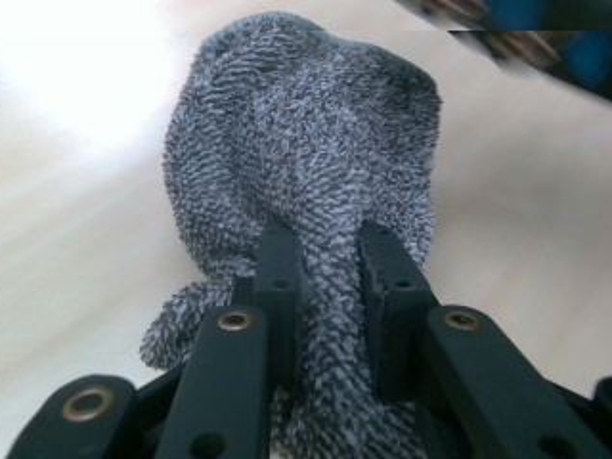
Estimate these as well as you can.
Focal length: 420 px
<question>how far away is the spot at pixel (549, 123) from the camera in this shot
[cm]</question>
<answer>Approx. 24.6 cm</answer>
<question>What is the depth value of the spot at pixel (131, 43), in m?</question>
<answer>Approx. 0.228 m</answer>
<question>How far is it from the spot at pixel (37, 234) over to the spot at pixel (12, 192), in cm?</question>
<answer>Approx. 2.5 cm</answer>
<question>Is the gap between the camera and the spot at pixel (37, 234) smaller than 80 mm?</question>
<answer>No</answer>
